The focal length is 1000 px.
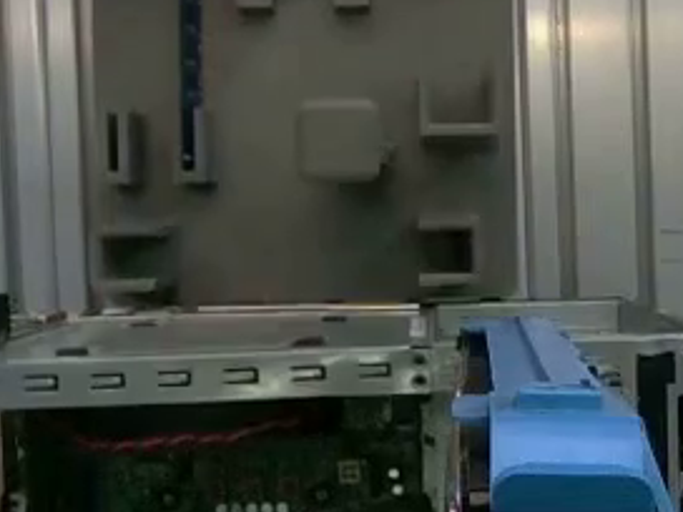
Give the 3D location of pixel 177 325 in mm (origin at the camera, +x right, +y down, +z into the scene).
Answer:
(-69, 29, 438)

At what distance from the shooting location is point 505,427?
122 mm

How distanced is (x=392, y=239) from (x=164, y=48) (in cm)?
14.6

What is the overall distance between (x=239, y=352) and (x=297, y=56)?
0.680ft

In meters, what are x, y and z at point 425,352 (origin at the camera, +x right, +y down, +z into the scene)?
(0.029, 0.032, 0.334)

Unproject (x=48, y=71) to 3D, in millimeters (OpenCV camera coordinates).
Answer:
(-145, -93, 522)

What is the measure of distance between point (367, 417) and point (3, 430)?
0.172m

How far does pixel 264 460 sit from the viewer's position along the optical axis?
497mm

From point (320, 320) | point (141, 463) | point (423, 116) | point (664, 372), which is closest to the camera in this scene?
point (664, 372)

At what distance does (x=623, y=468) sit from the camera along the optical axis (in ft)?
0.351

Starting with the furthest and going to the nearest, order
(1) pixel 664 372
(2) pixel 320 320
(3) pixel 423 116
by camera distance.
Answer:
(3) pixel 423 116 → (2) pixel 320 320 → (1) pixel 664 372

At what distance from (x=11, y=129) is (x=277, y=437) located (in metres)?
0.206

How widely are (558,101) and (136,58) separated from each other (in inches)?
8.32

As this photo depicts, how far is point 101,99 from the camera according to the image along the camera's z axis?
1.681 feet

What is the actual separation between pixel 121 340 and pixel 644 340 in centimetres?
19.5

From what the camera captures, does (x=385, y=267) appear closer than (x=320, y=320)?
No

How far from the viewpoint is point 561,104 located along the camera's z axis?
50.0 centimetres

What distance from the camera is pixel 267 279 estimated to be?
1.666 ft

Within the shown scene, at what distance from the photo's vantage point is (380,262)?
503mm

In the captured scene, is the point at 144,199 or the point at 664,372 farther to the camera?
the point at 144,199

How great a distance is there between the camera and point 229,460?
499 mm

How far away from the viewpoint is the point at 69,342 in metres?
0.390

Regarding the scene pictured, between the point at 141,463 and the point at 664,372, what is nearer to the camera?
the point at 664,372
